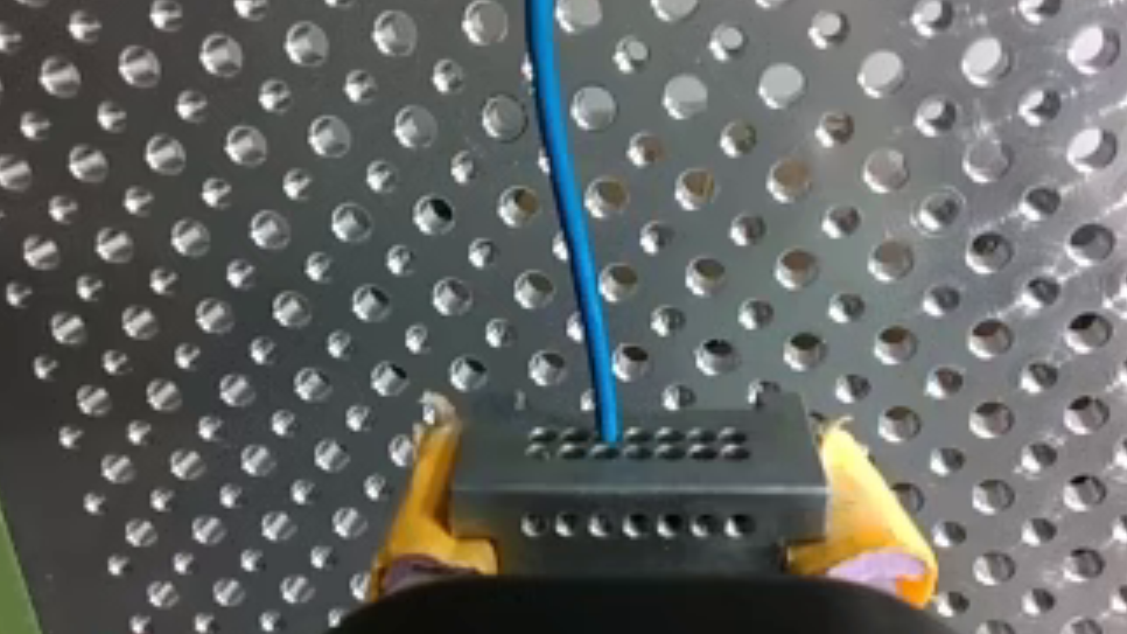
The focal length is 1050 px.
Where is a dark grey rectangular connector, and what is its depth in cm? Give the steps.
Pixel: (691, 499)
Endpoints: (452, 488), (823, 484)
Apparent size = √((823 - 452)² + (488 - 484)²) = 371 px
True size ≈ 4.0 cm
Distance = focal length · true size / apparent size = 1050 · 4.0 / 371 = 11.3 cm
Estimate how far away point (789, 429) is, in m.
0.123
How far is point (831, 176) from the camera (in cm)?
22.3
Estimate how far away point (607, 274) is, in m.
0.240
